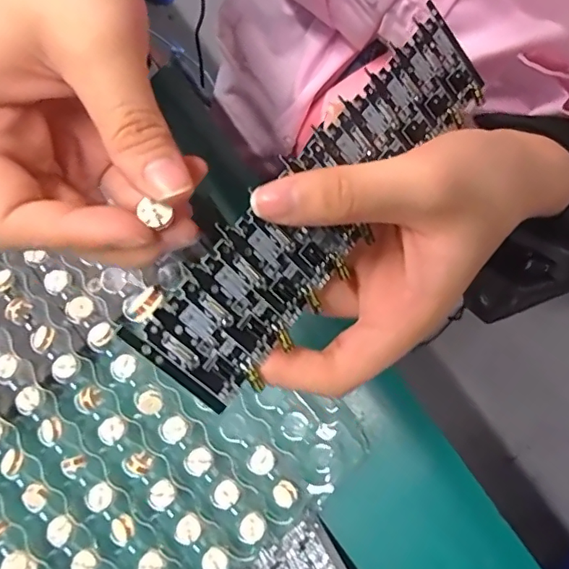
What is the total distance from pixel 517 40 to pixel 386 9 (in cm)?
7.8

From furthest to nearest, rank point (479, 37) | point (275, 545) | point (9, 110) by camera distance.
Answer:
1. point (275, 545)
2. point (479, 37)
3. point (9, 110)

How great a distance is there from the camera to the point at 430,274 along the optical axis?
0.166 m

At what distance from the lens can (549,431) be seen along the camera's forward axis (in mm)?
910

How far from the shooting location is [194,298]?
15.8cm

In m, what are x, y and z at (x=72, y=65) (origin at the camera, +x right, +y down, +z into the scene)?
(-0.061, -0.064, 0.149)

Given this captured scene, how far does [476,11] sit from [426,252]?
125mm

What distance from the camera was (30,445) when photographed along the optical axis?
0.242m

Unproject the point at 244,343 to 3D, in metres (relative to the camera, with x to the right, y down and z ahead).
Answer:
(-0.012, 0.018, 0.166)

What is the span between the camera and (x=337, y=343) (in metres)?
0.176

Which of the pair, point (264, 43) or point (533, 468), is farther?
point (533, 468)

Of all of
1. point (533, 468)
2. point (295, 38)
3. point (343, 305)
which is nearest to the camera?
point (343, 305)

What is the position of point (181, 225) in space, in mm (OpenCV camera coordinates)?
(-31, -19, 161)

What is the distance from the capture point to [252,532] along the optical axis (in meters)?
0.227

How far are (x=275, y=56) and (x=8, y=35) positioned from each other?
295 mm

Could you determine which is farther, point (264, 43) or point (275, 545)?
point (264, 43)

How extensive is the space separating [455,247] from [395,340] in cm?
3.7

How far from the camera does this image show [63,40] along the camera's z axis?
14.8 centimetres

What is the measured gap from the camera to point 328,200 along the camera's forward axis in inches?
6.08

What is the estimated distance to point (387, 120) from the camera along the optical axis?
0.181 meters

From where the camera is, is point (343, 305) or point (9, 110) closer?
point (9, 110)

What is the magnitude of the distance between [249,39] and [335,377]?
350 millimetres
